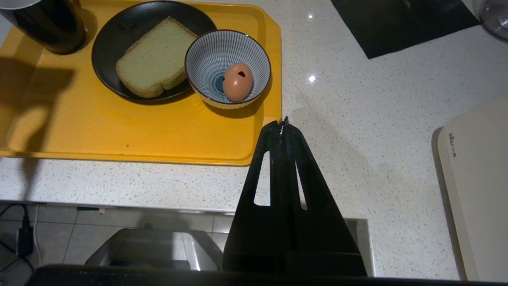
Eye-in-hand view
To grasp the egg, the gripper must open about 4.0 cm.
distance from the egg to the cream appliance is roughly 31.4 cm
